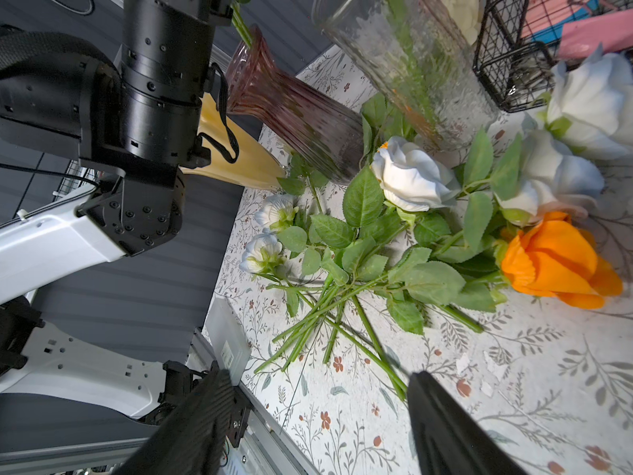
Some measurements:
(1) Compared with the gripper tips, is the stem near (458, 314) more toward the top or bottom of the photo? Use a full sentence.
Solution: The stem near (458, 314) is nearer the top of the photo than the gripper tips.
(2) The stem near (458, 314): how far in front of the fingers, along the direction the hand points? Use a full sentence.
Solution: Depth-wise, along the approach, the stem near (458, 314) lies in front of the fingers by 12.7 cm.
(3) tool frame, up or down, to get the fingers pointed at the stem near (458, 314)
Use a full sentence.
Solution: In the gripper frame, pointing straight at the stem near (458, 314) requires the gripper to move down.
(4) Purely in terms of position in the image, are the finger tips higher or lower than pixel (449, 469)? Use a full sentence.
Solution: In the image, the finger tips appear higher than pixel (449, 469).
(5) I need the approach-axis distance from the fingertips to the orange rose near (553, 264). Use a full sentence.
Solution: The approach-axis offset between the TCP and the orange rose near (553, 264) is 8.0 cm.
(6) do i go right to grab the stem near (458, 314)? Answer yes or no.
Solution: Yes.
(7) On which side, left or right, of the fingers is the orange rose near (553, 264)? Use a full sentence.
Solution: To reach the orange rose near (553, 264), the hand has to go right.
